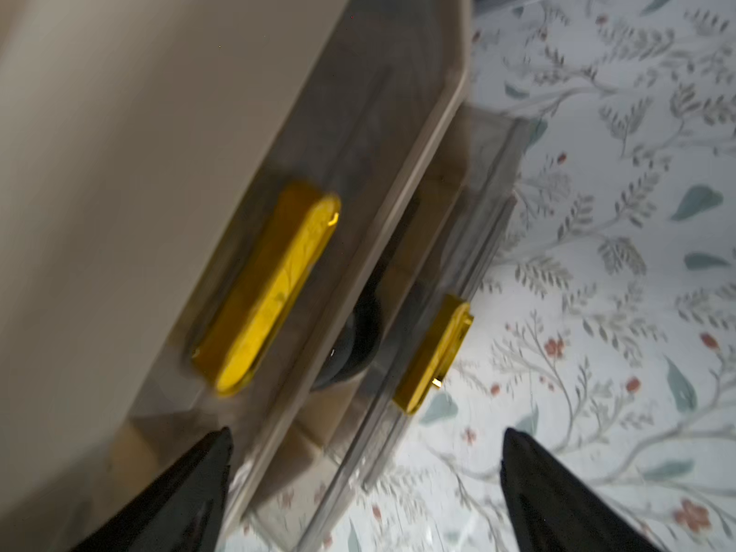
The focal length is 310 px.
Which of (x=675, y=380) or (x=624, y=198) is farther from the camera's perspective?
(x=624, y=198)

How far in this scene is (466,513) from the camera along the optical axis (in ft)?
0.742

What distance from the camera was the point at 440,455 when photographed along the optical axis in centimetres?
24.0

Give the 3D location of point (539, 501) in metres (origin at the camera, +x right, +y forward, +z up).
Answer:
(0.046, 0.085, -0.056)

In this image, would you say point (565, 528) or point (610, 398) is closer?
point (565, 528)

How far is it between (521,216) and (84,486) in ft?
0.918

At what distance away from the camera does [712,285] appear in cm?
20.3

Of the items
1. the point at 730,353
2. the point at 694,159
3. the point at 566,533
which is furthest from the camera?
the point at 694,159

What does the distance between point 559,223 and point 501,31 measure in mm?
193

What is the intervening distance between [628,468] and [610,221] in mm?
155

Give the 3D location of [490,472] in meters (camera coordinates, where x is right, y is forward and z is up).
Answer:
(0.088, 0.226, -0.131)

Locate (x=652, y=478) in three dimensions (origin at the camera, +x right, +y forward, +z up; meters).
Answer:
(0.175, 0.194, -0.115)

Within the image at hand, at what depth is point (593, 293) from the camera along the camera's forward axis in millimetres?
226

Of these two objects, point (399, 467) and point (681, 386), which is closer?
point (681, 386)

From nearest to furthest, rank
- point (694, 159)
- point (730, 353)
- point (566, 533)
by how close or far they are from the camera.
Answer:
point (566, 533)
point (730, 353)
point (694, 159)

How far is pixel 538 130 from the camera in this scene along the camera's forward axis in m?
0.267

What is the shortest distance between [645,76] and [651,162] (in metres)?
0.070

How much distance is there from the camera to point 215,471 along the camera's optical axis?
3.29 inches

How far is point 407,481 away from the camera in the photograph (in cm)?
24.5

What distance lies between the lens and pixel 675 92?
0.767ft

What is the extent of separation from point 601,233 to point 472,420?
0.162m

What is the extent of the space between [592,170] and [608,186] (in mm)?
17

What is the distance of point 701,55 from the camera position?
0.762 ft
